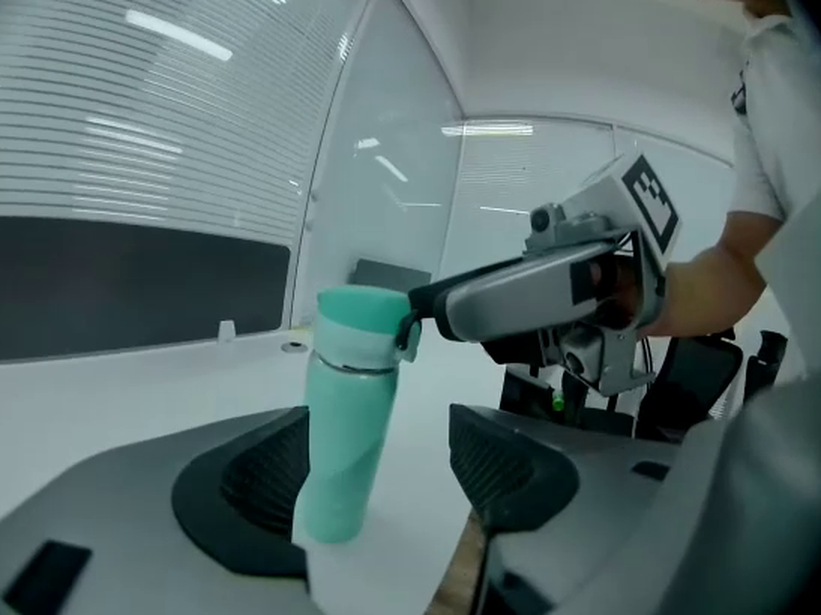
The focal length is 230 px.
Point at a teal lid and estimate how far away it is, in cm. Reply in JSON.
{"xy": [369, 309], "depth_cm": 11.7}
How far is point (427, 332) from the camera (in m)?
0.97
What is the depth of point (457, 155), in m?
1.56
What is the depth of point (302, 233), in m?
0.64
